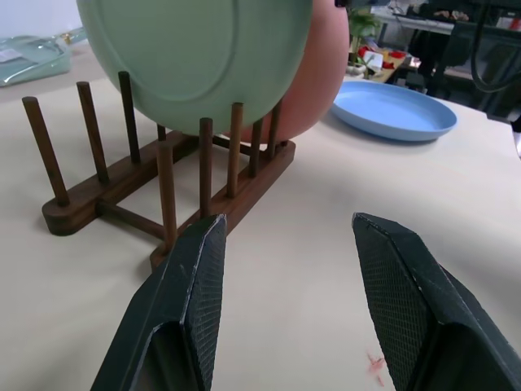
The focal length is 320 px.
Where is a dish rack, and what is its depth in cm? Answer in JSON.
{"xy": [94, 197], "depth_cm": 24.0}
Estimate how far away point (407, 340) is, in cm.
6.9
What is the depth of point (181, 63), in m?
0.222
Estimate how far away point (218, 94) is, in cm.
22.3
